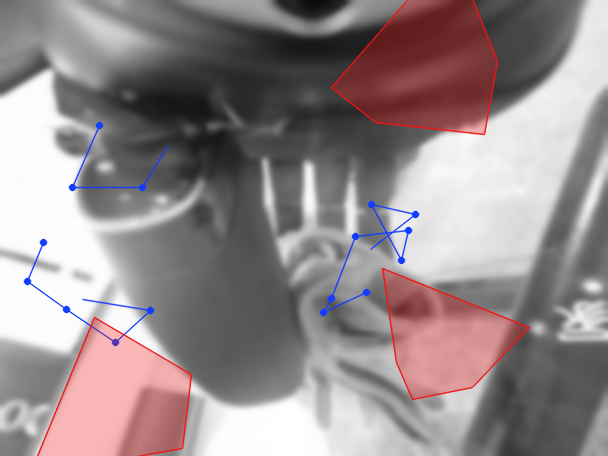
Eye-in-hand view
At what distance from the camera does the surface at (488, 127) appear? Roughly 73.6 cm from the viewpoint.
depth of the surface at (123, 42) 4.3 cm, roughly.
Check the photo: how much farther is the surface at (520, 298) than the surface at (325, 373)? 9.2 cm farther.
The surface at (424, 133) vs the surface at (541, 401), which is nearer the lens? Going with the surface at (424, 133).
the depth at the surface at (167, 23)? Approximately 4.2 cm.
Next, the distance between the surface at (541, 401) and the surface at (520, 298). About 6.4 cm apart.
